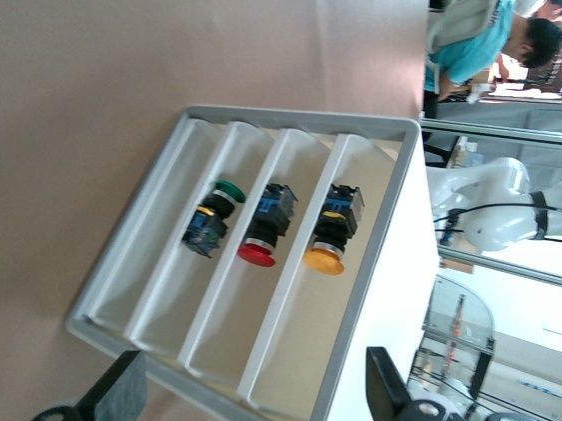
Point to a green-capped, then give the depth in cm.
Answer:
[212,218], 39.0 cm

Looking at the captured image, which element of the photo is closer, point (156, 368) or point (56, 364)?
point (156, 368)

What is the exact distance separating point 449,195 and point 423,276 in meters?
0.475

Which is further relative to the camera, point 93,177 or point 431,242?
point 431,242

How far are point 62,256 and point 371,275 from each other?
301 millimetres

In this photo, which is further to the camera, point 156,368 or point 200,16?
point 200,16

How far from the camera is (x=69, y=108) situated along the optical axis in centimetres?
36.0

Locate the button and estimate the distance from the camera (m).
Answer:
(327, 241), 0.336 m

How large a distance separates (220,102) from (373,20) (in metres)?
0.556

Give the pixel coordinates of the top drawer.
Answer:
[354, 318]

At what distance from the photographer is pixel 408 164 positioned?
0.320m

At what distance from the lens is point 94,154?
0.391 meters

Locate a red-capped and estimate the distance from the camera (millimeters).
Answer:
(262, 239), 359 millimeters

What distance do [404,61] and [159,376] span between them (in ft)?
3.653

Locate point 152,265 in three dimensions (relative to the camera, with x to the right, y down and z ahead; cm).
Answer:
(-14.3, 6.1, 43.2)

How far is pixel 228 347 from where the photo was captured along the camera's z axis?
0.340 m

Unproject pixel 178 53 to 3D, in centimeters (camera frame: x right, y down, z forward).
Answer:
(-11.9, -18.3, 45.2)

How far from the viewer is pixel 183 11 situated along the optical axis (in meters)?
0.444

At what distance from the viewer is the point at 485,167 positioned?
845 millimetres

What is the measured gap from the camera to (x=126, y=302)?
41.4cm

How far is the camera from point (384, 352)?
0.473ft
